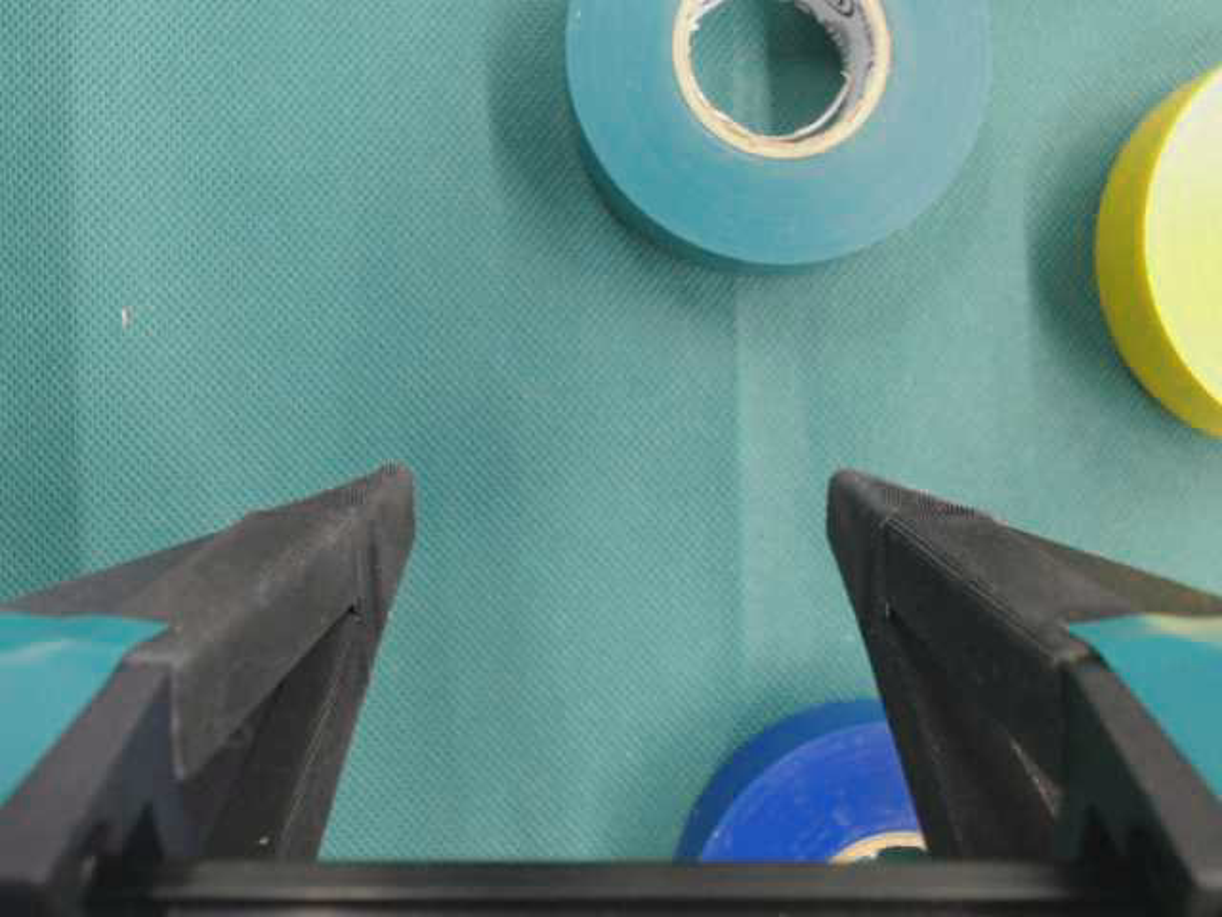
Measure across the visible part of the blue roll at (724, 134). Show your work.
Real span ≈ 6.8 cm
Edges: (583, 134), (976, 134)
Apparent span = 976 - 583 = 393 px
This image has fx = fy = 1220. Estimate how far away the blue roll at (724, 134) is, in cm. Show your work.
Depth = focal length × real span / apparent span = 1220 × 6.8 / 393 = 21.1 cm
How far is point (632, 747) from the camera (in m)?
0.221
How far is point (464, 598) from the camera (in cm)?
21.9
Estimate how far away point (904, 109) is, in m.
0.208
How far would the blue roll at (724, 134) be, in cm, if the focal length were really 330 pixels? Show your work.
Depth = focal length × real span / apparent span = 330 × 6.8 / 393 = 5.7 cm
